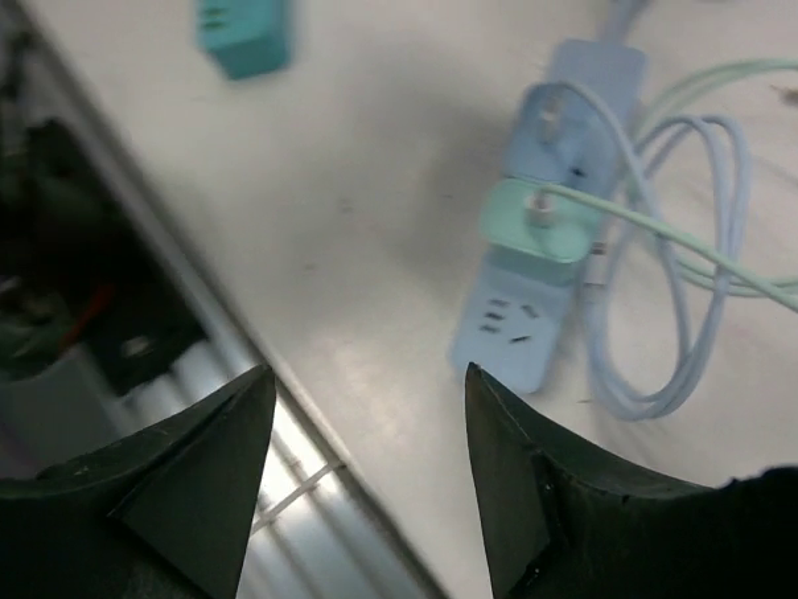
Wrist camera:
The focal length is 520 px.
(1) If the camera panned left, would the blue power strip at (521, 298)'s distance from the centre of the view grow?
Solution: yes
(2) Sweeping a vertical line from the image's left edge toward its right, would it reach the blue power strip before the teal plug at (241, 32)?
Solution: no
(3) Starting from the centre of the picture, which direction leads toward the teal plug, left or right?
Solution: left
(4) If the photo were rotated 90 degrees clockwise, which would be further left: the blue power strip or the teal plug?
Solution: the blue power strip
